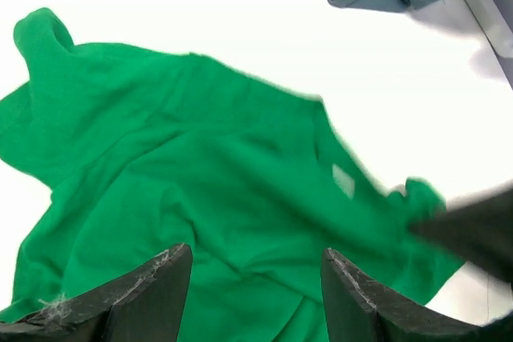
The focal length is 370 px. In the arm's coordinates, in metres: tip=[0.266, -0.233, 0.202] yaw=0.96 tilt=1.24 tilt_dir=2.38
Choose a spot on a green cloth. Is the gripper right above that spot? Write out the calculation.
Green cloth: at (160, 149)
Spot straight below the gripper: (175, 297)
Offset right in the picture ≈ -0.030 m
Offset up in the picture ≈ 0.114 m
Picture right, in the arm's axes = (cos(yaw), sin(yaw)) = (cos(0.96), sin(0.96)) = (0.574, 0.819)
Picture up, in the arm's axes = (-sin(yaw), cos(yaw)) = (-0.819, 0.574)
Move = offset right × picture right + offset up × picture up = -0.030 × (0.574, 0.819) + 0.114 × (-0.819, 0.574) = (-0.111, 0.041) m
Target = tip + move = (0.266, -0.233) + (-0.111, 0.041) = (0.155, -0.192) m
Distance to move = √((-0.111)² + 0.041²) = 0.118 m
Lined up (within 0.02 m)? 0.118 ≥ 0.02, so no
